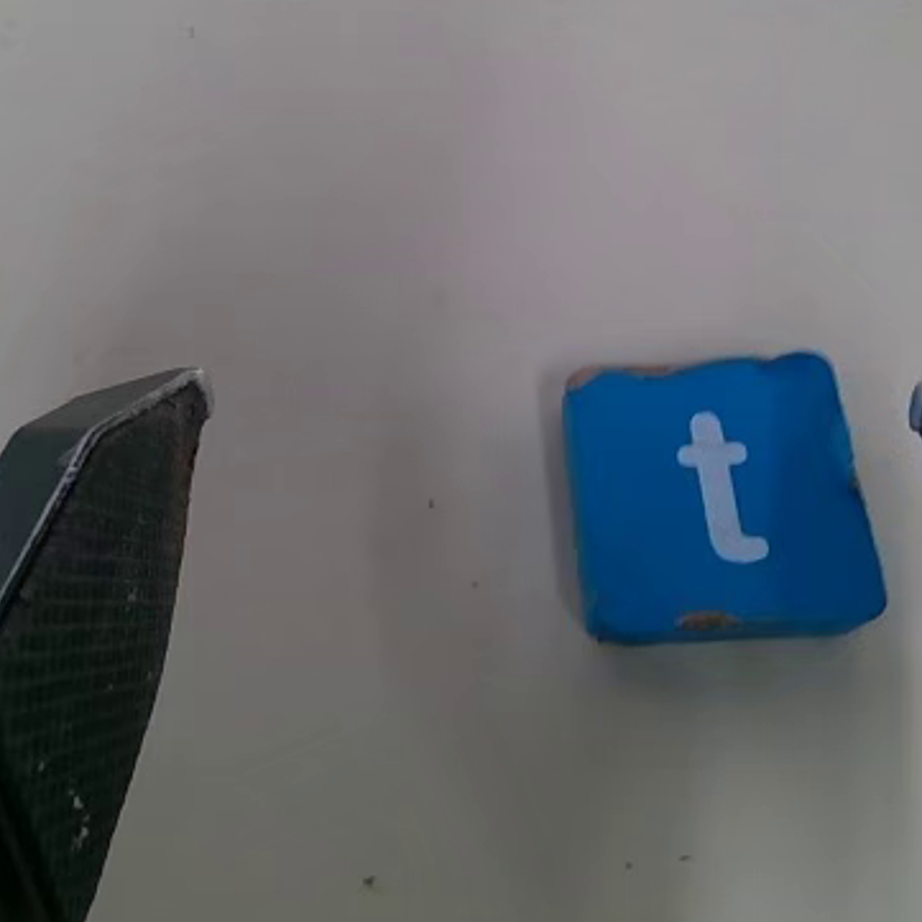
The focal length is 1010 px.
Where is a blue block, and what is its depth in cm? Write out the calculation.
Position in the image: (718, 504)
Endpoints: (575, 514), (857, 489)
Size in pixels = √((857 - 575)² + (514 - 489)²) = 283 px
Actual size ≈ 3.2 cm
Distance from the camera = focal length · actual size / size in pixels = 1010 · 3.2 / 283 = 11.4 cm
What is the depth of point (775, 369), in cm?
12.0
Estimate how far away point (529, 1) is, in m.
0.168
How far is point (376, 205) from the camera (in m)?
0.146
